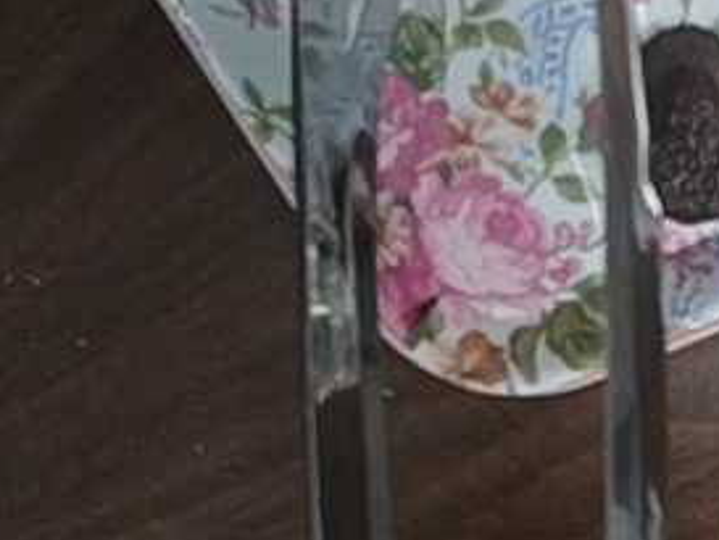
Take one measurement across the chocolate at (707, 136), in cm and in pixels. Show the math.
Real size: about 3.4 cm
Endpoints: (700, 31), (713, 220)
Size in the image = sqrt((713 - 700)^2 + (220 - 31)^2) = 189 px
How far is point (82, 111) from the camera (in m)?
0.184
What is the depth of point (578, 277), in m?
0.179
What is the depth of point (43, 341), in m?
0.218
